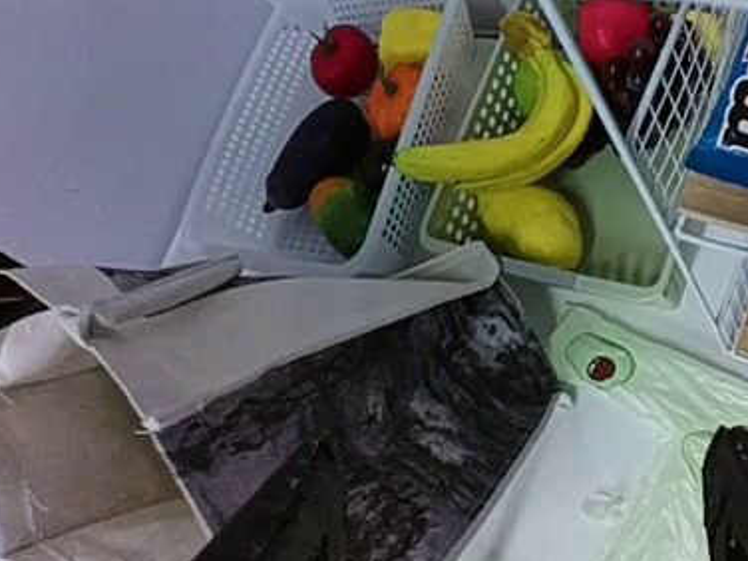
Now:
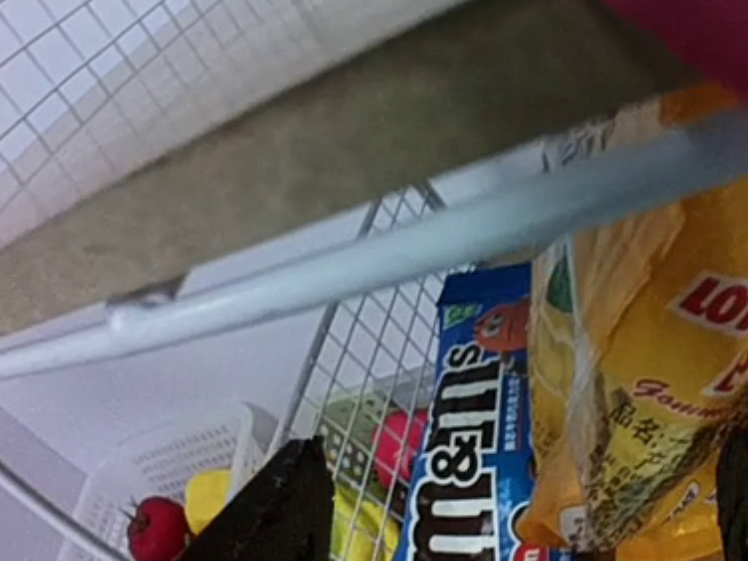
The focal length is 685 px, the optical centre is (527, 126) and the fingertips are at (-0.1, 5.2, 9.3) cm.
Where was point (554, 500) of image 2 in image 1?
out of view
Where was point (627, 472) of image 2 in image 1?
out of view
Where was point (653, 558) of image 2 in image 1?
out of view
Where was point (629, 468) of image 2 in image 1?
out of view
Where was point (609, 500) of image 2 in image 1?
out of view
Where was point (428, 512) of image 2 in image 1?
[742, 101]
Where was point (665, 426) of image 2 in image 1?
out of view
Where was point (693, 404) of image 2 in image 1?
out of view
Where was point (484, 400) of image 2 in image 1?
out of view
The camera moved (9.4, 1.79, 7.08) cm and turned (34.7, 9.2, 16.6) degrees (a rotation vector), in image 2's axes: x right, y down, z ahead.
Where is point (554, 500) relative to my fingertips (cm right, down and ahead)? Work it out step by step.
Same point in image 1: out of view, so can't triangulate
Depth ≈ 14.5 cm
Right of the camera ≈ 0.6 cm
Down from the camera ≈ 8.8 cm
From the fingertips = (right, down, depth) - fingertips = (0.6, 8.8, 14.5) - (-0.1, 5.2, 9.3) = (0.7, 3.6, 5.2) cm
Would closing now pinch that exact spot? no
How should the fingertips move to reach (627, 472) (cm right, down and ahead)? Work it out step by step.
Same point in image 1: out of view, so can't triangulate
Depth ≈ 10.4 cm
Right of the camera ≈ 1.7 cm
Down from the camera ≈ 5.8 cm
From the fingertips = (right, down, depth) - fingertips = (1.7, 5.8, 10.4) - (-0.1, 5.2, 9.3) = (1.8, 0.6, 1.1) cm
Would closing now pinch that exact spot? maybe
